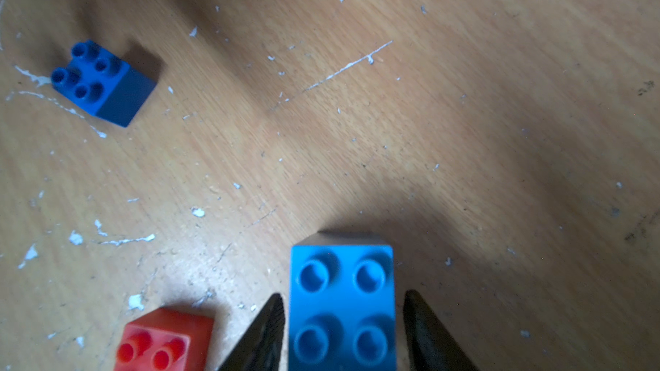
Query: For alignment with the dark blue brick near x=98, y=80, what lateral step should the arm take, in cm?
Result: The off-center distance of the dark blue brick near x=98, y=80 from the gripper centerline is 13.0 cm left.
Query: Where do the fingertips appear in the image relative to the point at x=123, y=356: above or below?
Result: The fingertips appear above the point at x=123, y=356 in the image.
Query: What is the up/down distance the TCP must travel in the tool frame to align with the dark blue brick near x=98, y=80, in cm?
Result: In the wrist view, the vertical jog that puts the tool tip in line with the dark blue brick near x=98, y=80 is 6.8 cm up.
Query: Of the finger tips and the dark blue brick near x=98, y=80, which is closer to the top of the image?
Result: The dark blue brick near x=98, y=80 is nearer the top of the image than the finger tips.
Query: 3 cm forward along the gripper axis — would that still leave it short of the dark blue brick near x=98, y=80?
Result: Yes.
